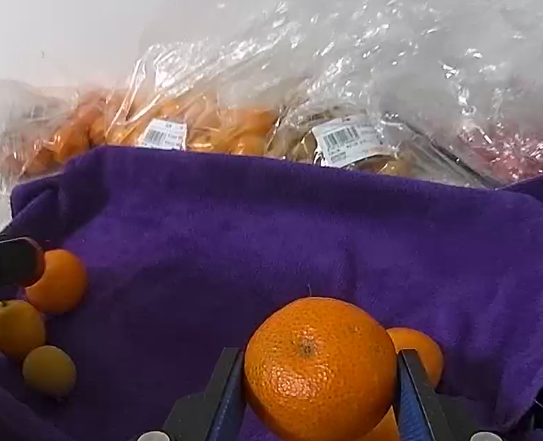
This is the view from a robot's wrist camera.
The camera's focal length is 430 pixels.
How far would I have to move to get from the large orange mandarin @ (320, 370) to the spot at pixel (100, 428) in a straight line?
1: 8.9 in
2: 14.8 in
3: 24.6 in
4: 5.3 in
4
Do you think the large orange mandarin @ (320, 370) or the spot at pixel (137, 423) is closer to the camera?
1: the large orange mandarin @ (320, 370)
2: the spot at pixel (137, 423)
1
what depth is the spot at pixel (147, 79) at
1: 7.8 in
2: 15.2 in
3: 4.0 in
2
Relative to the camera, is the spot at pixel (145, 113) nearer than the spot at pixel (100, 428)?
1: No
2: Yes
1
